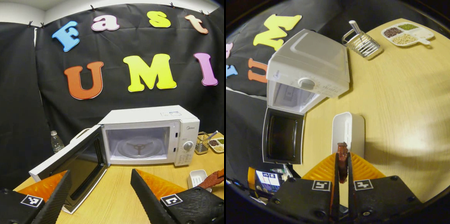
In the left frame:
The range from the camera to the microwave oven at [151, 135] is 64.1cm.
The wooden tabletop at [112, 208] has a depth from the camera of 27.2cm.
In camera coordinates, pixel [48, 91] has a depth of 83.9cm.
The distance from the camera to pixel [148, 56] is 75.1cm.
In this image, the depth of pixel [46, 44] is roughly 79.2cm.
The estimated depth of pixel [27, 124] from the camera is 74.0cm.
